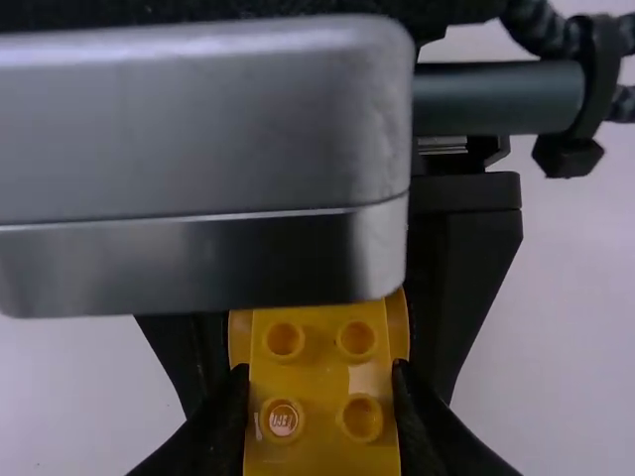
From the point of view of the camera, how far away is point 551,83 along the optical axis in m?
0.061

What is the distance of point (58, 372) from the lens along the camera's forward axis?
0.452 ft

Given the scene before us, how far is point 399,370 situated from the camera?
86 millimetres

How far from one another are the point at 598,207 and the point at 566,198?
0.014 m

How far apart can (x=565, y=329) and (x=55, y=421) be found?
0.183m

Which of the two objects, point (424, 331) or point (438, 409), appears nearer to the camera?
point (438, 409)

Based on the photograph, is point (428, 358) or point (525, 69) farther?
point (428, 358)

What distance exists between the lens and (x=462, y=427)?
0.204 feet

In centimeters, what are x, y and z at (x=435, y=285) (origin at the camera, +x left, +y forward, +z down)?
(-2.8, 9.5, 1.0)

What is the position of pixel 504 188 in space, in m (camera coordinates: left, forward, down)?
(-0.042, 0.088, -0.012)

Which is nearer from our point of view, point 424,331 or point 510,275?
point 424,331

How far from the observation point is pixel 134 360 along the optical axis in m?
0.139

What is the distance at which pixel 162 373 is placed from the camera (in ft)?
0.450

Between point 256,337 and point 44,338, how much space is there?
0.104 metres

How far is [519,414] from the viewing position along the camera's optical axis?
12.9 cm

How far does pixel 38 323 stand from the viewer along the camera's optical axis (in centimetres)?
14.6

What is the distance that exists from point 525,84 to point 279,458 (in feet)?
0.270
